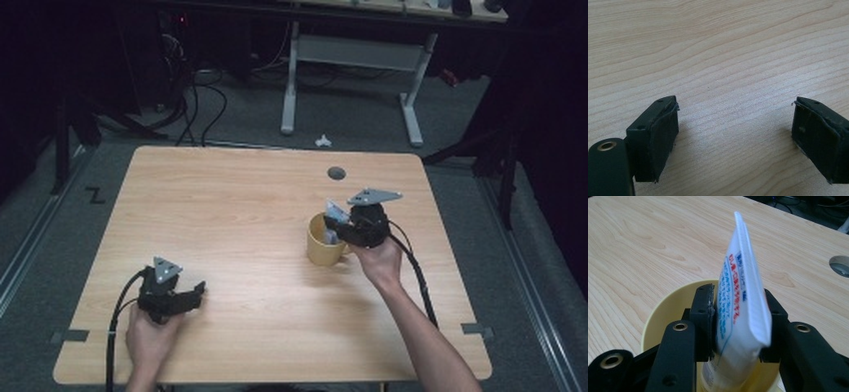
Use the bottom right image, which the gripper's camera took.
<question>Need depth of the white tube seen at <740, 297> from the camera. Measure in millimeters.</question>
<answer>Depth: 71 mm.</answer>
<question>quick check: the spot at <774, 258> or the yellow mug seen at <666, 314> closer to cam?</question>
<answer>It's the yellow mug seen at <666, 314>.</answer>
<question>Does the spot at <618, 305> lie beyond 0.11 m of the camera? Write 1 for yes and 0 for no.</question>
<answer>1</answer>
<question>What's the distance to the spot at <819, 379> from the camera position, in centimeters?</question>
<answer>The depth is 4.9 cm.</answer>
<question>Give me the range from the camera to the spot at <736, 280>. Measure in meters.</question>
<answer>It's 0.076 m away.</answer>
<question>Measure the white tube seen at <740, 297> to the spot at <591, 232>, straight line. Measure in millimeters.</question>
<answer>They're about 391 mm apart.</answer>
